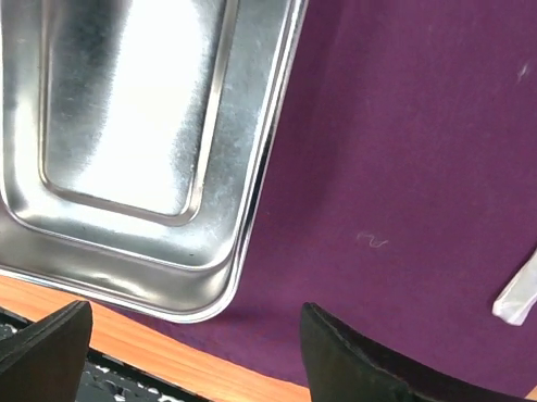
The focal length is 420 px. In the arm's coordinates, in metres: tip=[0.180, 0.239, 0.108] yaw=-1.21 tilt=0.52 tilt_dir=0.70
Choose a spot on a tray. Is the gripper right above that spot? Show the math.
Tray: pixel (100, 129)
Going straight down, the gripper lands at: (232, 231)
Error right in the picture ≈ -0.073 m
Error up in the picture ≈ 0.054 m
Picture right, in the arm's axes = (cos(yaw), sin(yaw)) = (cos(-1.21), sin(-1.21)) = (0.353, -0.936)
Picture up, in the arm's axes = (-sin(yaw), cos(yaw)) = (0.936, 0.353)
Move = error right × picture right + error up × picture up = -0.073 × (0.353, -0.936) + 0.054 × (0.936, 0.353) = (0.025, 0.087) m
Goal = tip + move = (0.180, 0.239) + (0.025, 0.087) = (0.205, 0.326) m
Length of the move = √(0.025² + 0.087²) = 0.091 m
Lined up (within 0.02 m)? 0.091 ≥ 0.02, so no
